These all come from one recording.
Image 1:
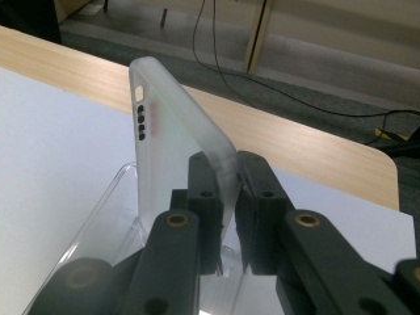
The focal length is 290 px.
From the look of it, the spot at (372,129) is 1.4m from the camera.
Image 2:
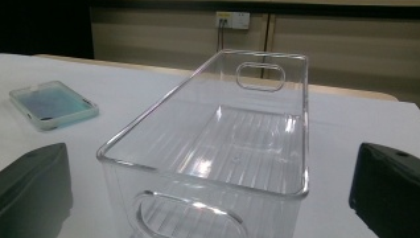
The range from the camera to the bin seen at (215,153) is 0.3m.
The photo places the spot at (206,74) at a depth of 0.3m.
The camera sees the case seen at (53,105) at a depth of 0.4m.
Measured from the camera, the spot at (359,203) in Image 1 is 0.3m away.
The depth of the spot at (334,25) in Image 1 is 1.2m.
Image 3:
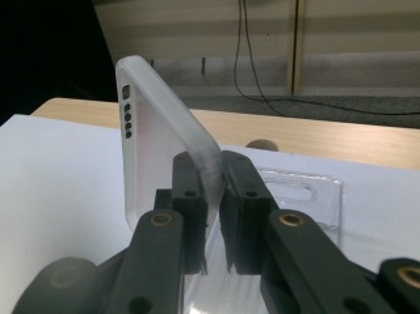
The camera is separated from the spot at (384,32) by 1.3m.
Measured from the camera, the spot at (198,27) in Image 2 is 1.6m away.
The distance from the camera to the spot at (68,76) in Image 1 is 0.4m.
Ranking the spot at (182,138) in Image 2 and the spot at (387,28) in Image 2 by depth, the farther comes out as the spot at (387,28) in Image 2.
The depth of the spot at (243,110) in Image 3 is 1.6m.
